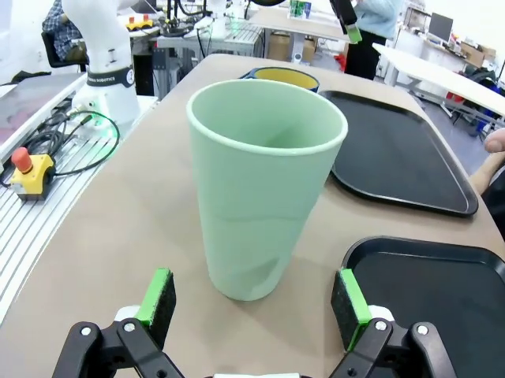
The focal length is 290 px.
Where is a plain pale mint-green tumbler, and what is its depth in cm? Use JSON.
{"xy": [267, 137], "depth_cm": 20.3}
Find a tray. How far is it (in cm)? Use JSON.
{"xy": [447, 285], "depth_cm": 25.3}
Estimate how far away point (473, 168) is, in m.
2.274
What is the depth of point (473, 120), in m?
2.984
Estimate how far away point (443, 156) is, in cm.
46.0
